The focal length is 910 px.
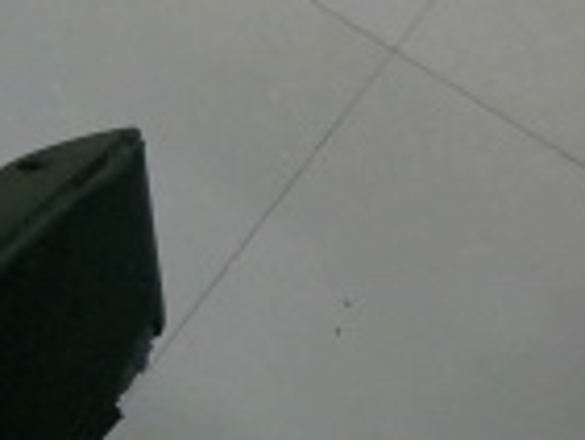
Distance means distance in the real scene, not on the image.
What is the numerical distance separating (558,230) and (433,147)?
2.9 cm

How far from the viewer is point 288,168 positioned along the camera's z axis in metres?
0.183

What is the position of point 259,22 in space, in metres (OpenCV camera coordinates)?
(-0.006, -0.042, 0.194)

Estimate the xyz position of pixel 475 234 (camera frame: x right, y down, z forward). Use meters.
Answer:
(0.034, 0.003, 0.169)

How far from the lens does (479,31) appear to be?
17.9 centimetres

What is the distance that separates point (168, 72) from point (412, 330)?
2.95 inches

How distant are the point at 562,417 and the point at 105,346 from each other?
96 mm

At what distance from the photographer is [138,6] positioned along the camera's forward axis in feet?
0.664

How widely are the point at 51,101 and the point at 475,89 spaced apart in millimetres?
88

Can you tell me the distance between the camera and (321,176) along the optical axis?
18.1cm

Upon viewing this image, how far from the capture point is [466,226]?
17.0 cm

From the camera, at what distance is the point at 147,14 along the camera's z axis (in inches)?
7.92

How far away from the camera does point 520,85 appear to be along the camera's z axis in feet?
0.571

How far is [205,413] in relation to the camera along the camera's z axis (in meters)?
0.175

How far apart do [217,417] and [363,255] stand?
1.50 inches

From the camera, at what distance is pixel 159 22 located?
0.200m

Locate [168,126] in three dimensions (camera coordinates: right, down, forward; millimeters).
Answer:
(-24, -19, 193)
